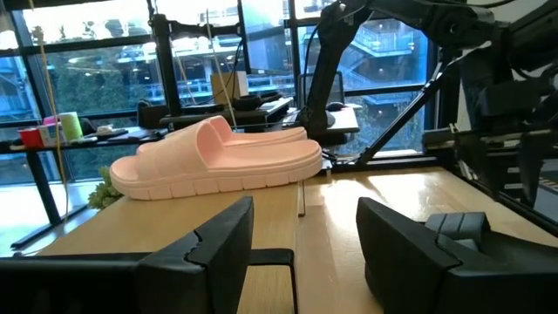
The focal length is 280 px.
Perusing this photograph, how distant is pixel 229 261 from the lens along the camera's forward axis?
7.0 cm

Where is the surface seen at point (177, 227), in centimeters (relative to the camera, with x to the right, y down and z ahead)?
(-8.8, 5.7, 23.7)

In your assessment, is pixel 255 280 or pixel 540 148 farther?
pixel 540 148

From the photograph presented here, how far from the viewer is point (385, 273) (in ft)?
0.27

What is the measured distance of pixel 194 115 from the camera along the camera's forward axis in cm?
111.9

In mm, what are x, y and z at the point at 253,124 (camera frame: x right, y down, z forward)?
(-106, -133, 1062)

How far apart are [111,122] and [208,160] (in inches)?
140.17

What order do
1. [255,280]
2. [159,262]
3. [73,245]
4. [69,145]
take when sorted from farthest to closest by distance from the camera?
[69,145], [73,245], [255,280], [159,262]

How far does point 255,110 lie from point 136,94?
2.71 metres

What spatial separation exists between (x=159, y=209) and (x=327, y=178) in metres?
0.52

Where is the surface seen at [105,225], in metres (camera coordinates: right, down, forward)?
(-0.158, 0.059, 0.252)

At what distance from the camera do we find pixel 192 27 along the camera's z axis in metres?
1.18

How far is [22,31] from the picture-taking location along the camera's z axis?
3085mm

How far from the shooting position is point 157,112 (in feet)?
6.89

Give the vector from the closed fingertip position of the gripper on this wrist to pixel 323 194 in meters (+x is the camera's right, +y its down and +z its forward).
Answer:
(0.086, 0.059, 0.536)

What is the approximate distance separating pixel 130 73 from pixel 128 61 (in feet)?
0.44

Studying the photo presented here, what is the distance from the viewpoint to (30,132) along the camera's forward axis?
1995mm

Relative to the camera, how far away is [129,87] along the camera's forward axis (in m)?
3.21

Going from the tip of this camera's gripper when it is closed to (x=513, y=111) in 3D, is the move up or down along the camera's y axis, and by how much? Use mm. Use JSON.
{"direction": "up", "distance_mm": 75}

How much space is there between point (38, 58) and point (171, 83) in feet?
10.30

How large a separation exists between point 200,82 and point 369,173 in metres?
2.85

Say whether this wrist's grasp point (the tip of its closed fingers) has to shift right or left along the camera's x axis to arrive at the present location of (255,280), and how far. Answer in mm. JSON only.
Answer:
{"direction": "left", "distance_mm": 25}

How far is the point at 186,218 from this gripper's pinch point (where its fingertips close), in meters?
0.17

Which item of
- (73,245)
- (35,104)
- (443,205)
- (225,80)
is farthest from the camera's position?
(35,104)

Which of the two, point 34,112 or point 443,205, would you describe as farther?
point 34,112

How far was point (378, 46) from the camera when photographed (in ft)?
10.65

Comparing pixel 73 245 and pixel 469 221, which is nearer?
pixel 73 245
